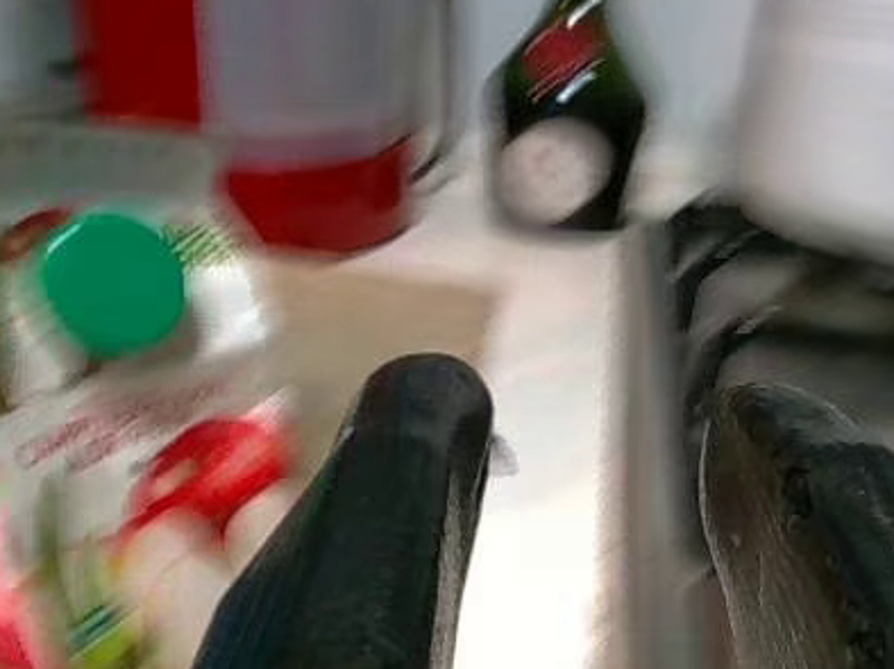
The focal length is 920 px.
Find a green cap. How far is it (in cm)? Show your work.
Position in the image: (107, 271)
Opposite edges: (81, 216), (147, 347)
Size in the image = sqrt((147 - 81)^2 + (347 - 216)^2) = 147 px
Real size ≈ 2.8 cm
Distance = focal length * real size / size in the image = 920 * 2.8 / 147 = 17.5 cm
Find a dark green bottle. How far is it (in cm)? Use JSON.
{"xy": [568, 96], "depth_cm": 53.5}
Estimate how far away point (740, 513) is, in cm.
9.0
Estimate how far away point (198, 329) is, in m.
0.200
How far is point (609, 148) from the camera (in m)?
0.547
